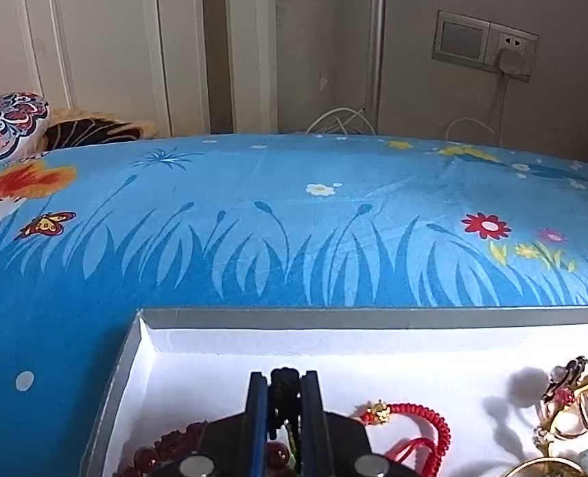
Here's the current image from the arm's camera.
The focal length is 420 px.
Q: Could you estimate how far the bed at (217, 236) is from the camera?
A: 27.5 cm
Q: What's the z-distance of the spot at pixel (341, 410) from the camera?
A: 17.1 cm
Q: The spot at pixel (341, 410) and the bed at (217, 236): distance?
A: 14.7 cm
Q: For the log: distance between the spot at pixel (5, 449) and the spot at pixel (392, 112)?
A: 71.6 cm
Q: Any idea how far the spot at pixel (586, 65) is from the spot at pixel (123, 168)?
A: 72.7 cm
